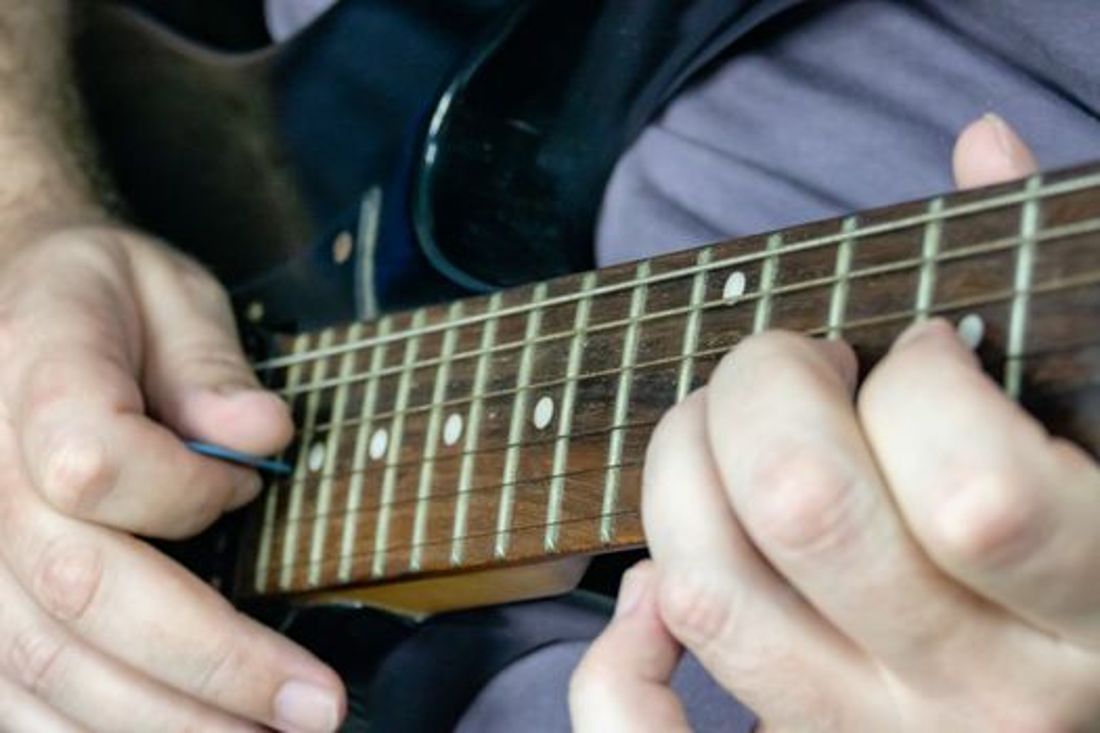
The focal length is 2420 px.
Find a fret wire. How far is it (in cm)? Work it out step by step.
Pixel: (623, 405)
Opposite edges: (602, 541), (642, 262)
Size in pixels = sqrt((642 - 602)^2 + (541 - 262)^2) = 282 px
Real size ≈ 5.2 cm
Distance from the camera = focal length * real size / size in pixels = 2420 * 5.2 / 282 = 44.6 cm
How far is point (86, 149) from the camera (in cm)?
65.8
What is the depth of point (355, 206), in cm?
57.6
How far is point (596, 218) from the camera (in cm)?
56.1
